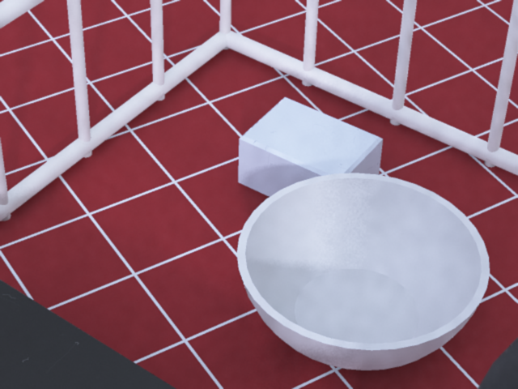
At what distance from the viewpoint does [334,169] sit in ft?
1.718

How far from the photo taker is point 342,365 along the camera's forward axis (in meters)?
0.457

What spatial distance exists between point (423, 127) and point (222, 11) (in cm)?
11.2

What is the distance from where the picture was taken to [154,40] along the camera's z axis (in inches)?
22.66

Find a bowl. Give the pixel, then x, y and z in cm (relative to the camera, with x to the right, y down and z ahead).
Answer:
(362, 269), at (4.0, 2.9, 51.3)

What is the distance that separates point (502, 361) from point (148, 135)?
16.40 inches

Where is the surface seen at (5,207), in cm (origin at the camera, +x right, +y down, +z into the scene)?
(-10.3, 0.5, 52.9)

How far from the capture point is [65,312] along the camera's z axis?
498mm

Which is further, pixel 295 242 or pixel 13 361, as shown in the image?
pixel 295 242

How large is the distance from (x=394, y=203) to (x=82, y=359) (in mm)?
149

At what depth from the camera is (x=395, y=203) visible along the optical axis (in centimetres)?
51.0

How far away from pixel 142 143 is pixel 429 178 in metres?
0.126

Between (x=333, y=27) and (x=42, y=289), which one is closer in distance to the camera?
(x=42, y=289)

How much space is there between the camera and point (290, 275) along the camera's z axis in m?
0.504

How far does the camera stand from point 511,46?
0.526 m

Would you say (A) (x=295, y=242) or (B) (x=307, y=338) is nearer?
(B) (x=307, y=338)

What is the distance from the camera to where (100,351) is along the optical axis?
0.424m

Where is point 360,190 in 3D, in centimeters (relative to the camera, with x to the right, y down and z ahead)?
(4.0, -0.1, 51.0)
